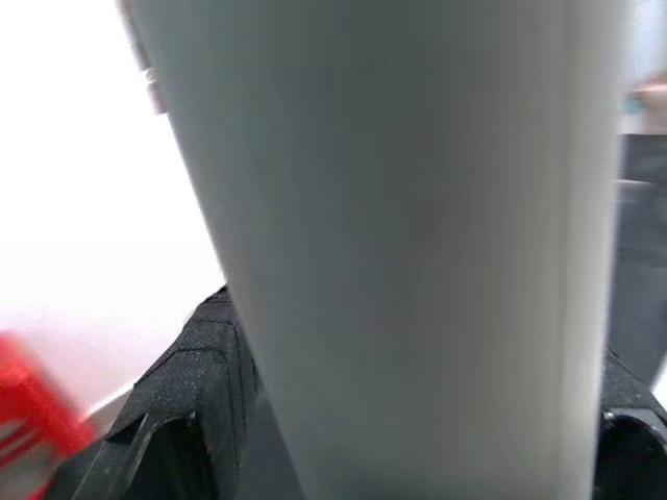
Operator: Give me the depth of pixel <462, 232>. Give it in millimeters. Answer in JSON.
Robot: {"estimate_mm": 41}
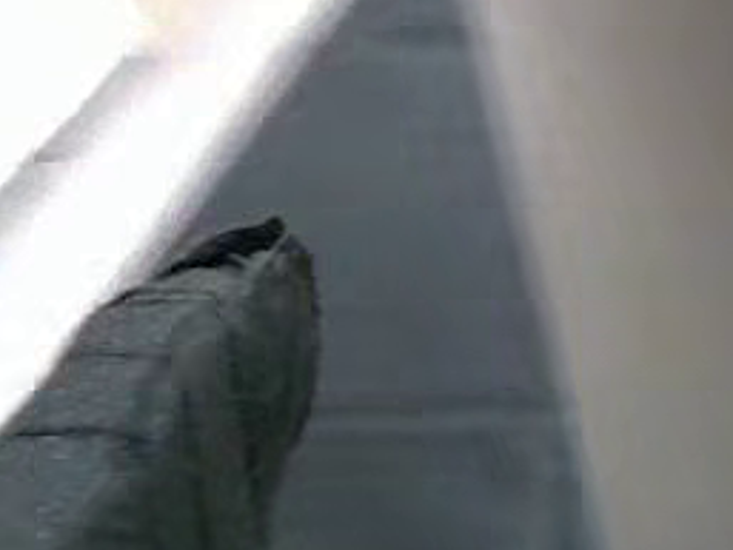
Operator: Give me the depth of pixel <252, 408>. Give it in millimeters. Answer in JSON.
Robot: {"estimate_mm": 86}
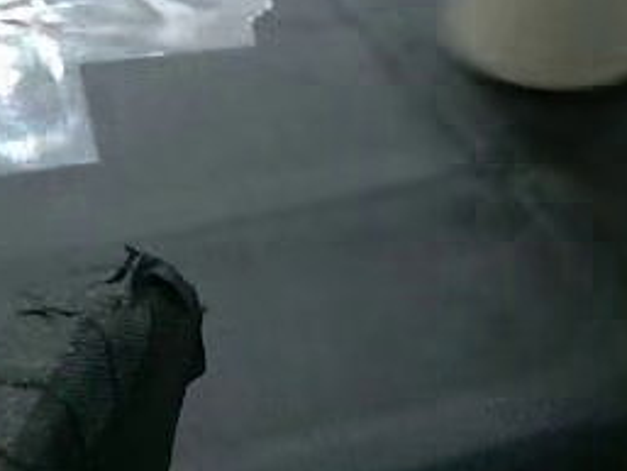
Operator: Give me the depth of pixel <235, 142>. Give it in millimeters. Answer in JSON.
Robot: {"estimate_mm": 236}
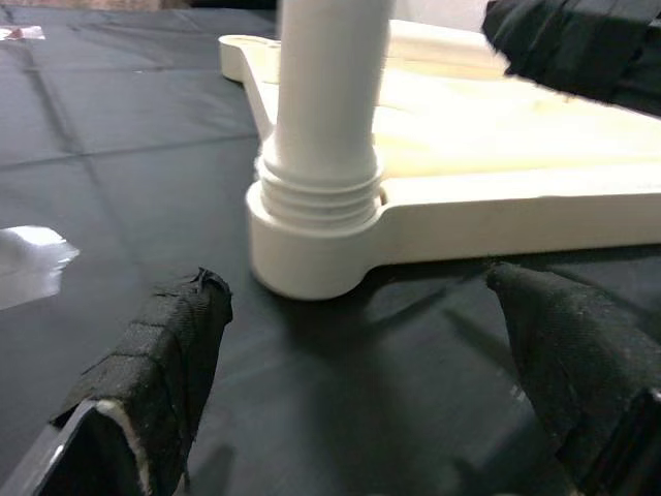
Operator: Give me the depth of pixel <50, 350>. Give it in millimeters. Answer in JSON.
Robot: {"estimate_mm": 148}
